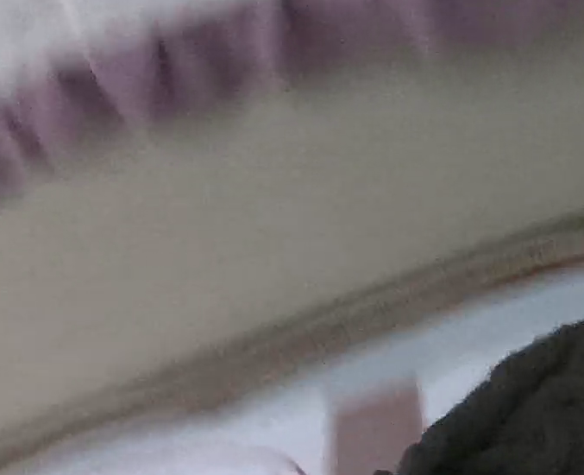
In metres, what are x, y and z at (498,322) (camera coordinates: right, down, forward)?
(0.092, 0.037, 0.280)

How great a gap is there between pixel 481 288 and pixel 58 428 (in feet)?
0.97

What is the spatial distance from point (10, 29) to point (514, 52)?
0.786 ft

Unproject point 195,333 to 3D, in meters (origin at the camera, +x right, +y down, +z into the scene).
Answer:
(-0.060, 0.057, 0.390)

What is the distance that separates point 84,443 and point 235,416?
0.402 feet

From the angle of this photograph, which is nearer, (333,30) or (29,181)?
(333,30)

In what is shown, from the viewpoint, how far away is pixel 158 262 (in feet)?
1.20

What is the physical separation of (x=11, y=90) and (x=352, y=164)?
7.14 inches

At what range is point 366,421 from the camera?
0.902 ft

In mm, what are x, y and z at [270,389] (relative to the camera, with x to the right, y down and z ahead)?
(-12, 77, 328)

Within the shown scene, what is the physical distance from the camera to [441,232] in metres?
0.33

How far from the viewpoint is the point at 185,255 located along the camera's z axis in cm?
36.3

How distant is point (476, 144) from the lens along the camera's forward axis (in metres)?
0.30

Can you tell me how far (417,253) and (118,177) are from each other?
0.541 feet

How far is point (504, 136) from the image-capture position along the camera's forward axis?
29.8cm

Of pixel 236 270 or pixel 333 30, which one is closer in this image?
pixel 333 30

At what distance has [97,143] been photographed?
12.85 inches

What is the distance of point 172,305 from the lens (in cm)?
38.2

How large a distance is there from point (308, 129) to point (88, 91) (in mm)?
112

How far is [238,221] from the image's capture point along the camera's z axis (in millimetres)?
347
